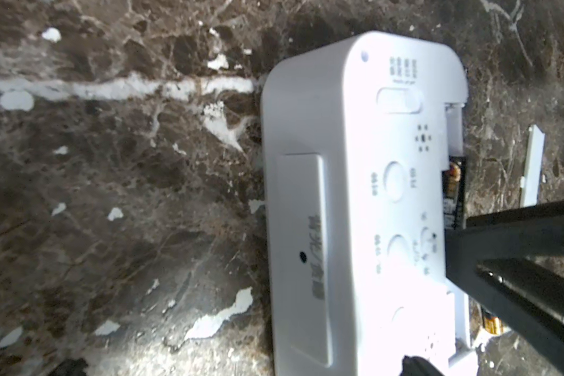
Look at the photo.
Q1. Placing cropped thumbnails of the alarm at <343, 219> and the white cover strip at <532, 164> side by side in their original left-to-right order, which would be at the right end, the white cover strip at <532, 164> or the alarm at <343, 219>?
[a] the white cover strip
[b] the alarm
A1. a

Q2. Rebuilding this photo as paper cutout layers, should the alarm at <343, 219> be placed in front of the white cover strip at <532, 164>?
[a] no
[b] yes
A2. b

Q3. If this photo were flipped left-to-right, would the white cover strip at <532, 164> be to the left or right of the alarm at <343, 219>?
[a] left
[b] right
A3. a

